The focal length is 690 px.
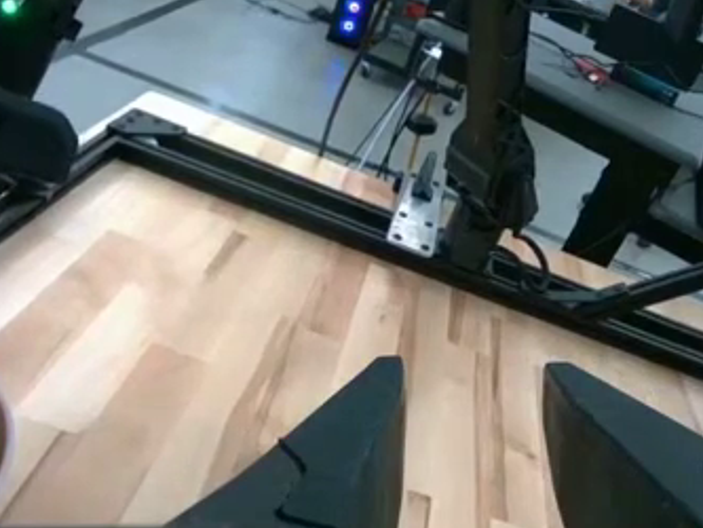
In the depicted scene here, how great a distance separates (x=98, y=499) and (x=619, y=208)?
82.9 centimetres

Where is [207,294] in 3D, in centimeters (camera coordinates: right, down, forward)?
(-11.5, 2.5, 57.0)

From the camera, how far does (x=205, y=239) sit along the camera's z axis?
63.1 centimetres

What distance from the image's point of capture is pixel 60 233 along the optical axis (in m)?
0.574

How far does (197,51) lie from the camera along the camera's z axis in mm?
3471

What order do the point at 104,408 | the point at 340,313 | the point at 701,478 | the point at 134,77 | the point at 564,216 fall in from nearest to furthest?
the point at 701,478
the point at 104,408
the point at 340,313
the point at 564,216
the point at 134,77

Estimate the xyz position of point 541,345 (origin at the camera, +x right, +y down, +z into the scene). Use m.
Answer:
(0.188, 0.080, 0.661)

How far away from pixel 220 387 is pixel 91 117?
234.6 centimetres

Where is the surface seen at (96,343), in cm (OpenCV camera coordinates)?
(-17.5, 5.5, 48.8)

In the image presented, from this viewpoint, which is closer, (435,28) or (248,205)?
(248,205)

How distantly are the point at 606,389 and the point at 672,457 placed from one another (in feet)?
0.069

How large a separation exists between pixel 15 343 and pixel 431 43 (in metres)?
0.849

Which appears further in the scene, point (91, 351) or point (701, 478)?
point (91, 351)

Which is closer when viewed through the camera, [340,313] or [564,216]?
[340,313]

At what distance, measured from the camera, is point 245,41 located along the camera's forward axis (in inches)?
150.58

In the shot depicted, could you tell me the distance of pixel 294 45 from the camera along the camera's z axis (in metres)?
4.036

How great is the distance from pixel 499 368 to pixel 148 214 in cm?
34.6

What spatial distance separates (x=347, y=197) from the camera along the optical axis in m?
0.753

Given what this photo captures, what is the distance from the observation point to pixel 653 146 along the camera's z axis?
3.030 feet

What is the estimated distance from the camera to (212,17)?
396.4 centimetres

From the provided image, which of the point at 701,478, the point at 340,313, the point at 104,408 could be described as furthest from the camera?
the point at 340,313

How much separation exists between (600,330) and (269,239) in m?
0.352

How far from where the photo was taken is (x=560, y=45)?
1.209 meters
